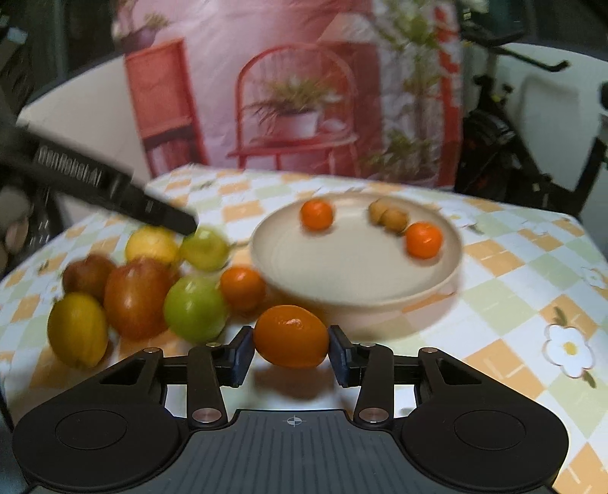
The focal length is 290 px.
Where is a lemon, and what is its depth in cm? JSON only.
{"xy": [76, 326], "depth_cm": 16.0}
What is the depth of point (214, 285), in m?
0.190
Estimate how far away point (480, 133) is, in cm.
90.9
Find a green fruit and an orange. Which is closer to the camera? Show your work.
Green fruit: at (195, 307), depth ≈ 17.5 cm
Orange: at (290, 336), depth ≈ 12.6 cm
Comparison: 12.6 < 17.5
Answer: orange
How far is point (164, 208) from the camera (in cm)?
15.8
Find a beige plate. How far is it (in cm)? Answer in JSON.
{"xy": [353, 265], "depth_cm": 24.8}
